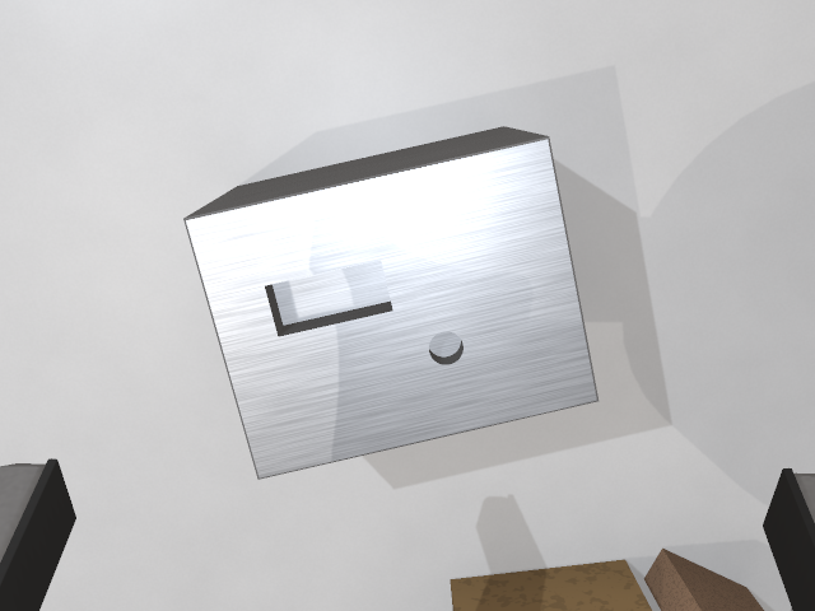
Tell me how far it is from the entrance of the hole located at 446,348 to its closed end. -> 6 millimeters.
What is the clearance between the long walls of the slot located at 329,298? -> 12 millimeters.
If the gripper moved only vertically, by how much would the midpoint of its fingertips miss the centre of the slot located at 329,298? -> 17 millimeters.
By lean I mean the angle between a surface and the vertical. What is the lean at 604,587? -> 0°.
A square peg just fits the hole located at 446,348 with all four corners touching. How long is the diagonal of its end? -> 8 millimeters.
